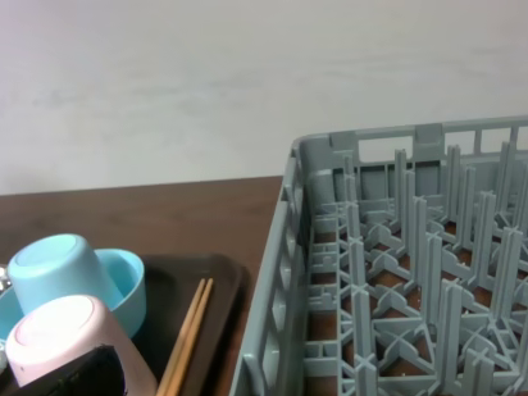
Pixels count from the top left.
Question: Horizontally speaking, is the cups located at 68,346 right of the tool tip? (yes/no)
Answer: No.

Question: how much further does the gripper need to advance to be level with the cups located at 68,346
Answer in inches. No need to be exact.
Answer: 4

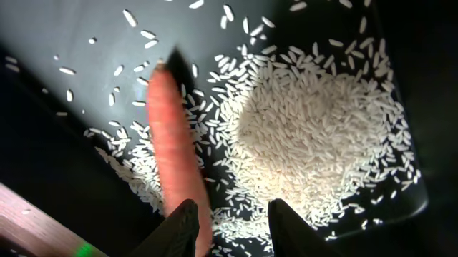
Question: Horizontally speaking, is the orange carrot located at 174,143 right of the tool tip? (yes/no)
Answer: No.

